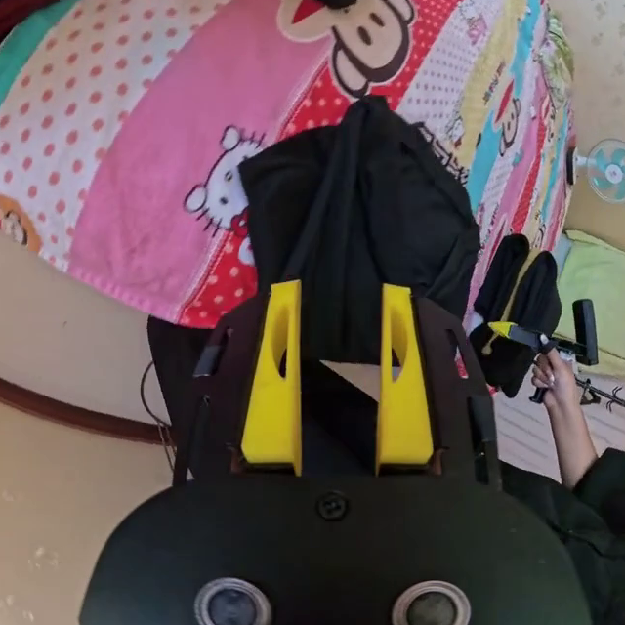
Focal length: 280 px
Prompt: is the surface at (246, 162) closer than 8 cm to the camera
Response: No.

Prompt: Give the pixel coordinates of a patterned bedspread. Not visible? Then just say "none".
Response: (126, 136)

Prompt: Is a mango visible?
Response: No.

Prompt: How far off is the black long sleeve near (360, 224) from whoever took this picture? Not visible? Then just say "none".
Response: That's 25.4 cm.

